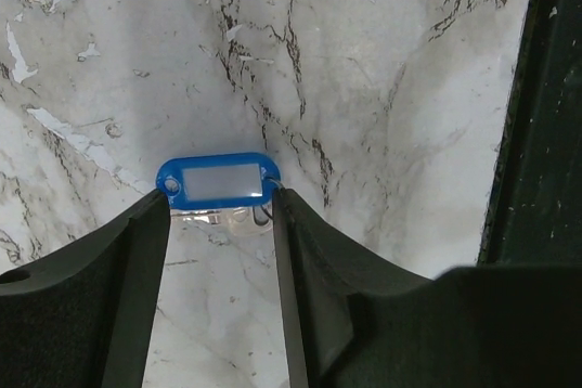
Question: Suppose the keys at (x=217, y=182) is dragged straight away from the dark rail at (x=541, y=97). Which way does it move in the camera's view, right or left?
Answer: left

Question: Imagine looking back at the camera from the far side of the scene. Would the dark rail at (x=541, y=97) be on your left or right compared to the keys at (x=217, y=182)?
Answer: left

